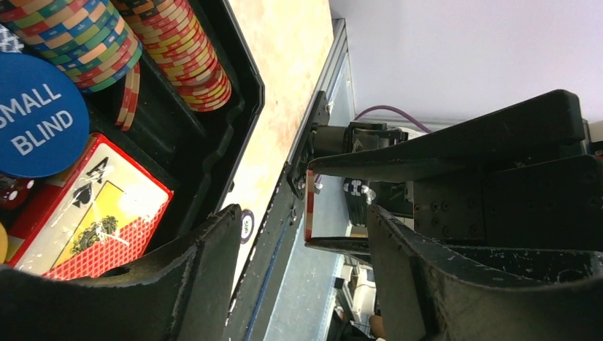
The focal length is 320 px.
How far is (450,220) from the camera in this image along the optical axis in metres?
0.180

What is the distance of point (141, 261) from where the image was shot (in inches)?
3.25

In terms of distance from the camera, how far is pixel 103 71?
14.0 centimetres

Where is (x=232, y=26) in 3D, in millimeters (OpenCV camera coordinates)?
(-48, -100, 218)

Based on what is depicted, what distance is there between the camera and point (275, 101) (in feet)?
1.349

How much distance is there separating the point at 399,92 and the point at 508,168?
0.676 metres

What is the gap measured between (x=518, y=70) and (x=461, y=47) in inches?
5.12

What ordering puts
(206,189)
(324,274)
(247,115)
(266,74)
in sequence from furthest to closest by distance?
(324,274) > (266,74) > (247,115) > (206,189)

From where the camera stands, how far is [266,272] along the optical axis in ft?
1.414

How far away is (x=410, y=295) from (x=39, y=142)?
150mm

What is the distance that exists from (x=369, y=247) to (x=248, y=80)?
173 mm

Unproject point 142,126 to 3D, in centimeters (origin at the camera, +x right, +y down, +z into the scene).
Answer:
(-10.4, -2.9, 20.6)

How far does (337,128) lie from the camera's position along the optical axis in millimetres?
516

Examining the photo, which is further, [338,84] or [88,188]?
[338,84]

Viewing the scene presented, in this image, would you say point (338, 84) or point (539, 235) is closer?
point (539, 235)

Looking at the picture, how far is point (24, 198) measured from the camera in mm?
135

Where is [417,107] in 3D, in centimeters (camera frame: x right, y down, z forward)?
(30.0, -16.2, 80.9)

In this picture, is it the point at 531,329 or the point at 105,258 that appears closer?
the point at 531,329

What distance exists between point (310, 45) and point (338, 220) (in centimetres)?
46.1

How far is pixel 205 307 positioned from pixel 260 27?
0.327 m

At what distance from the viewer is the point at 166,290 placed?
0.068 metres

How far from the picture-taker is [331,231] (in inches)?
29.96

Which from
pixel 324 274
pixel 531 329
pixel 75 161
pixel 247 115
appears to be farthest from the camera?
pixel 324 274
